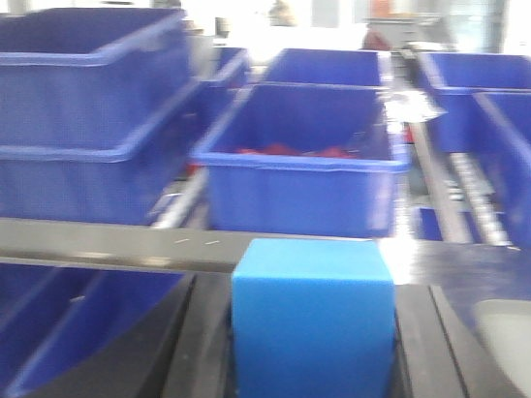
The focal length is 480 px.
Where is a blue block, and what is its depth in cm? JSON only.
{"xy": [313, 300], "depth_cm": 9.8}
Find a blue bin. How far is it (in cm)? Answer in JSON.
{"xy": [259, 193], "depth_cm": 79.9}
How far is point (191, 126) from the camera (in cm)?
116.3
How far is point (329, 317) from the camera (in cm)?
9.9
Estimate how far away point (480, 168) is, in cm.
109.9
